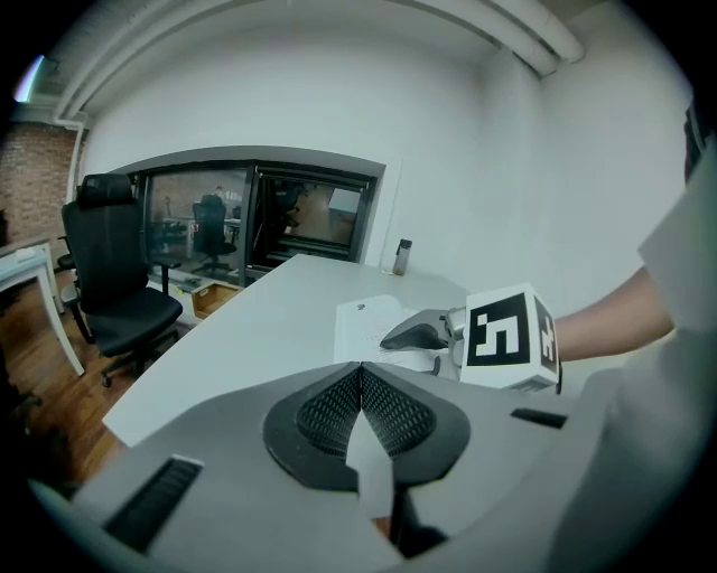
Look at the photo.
(1) What's the length of the vector from the book seen at (364,322) to pixel (443,273)?
Solution: They're about 92.6 centimetres apart.
(2) please estimate depth for the book seen at (364,322)
Solution: It's 35.7 centimetres away.
(3) Which has the larger distance to the camera, pixel (482,213) or pixel (356,172)?
Solution: Pixel (356,172) is more distant.
(4) In this image, is pixel (378,375) over 20 centimetres away from the camera? Return a boolean.
Solution: false
